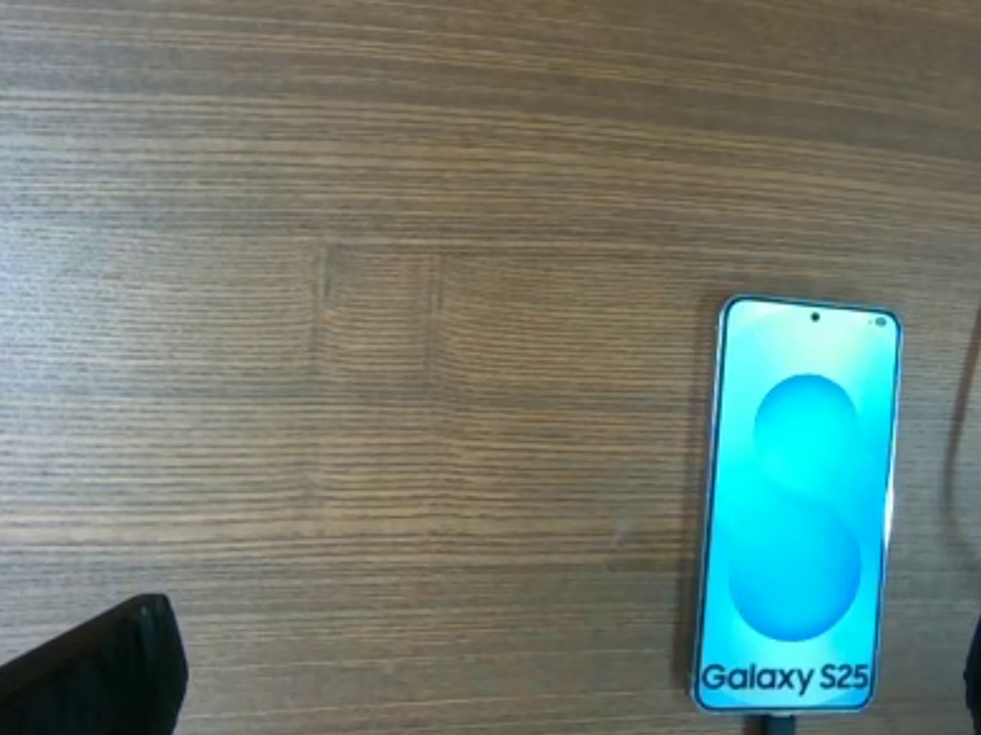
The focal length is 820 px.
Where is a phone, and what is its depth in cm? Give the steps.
Position in the image: (811, 356)
Endpoints: (781, 712), (815, 303)
Apparent span = √((815 − 781)² + (712 − 303)²) = 410 px
Physical span ≈ 14.6 cm
Distance from the camera = focal length × physical span / apparent span = 820 × 14.6 / 410 = 29.2 cm
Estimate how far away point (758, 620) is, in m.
0.287
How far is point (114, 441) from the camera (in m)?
0.250
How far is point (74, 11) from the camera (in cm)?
24.9
